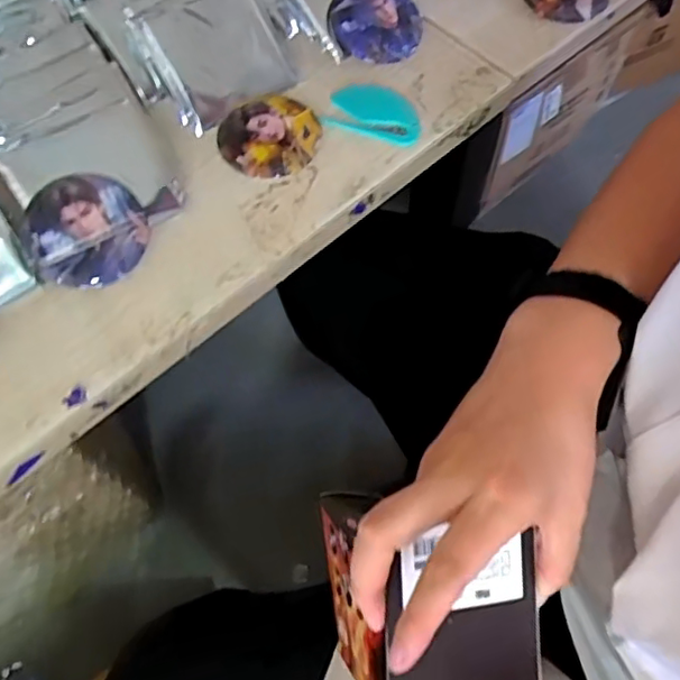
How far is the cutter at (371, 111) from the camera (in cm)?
48.9
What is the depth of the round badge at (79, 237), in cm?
41.7
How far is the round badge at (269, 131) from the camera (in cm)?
47.3
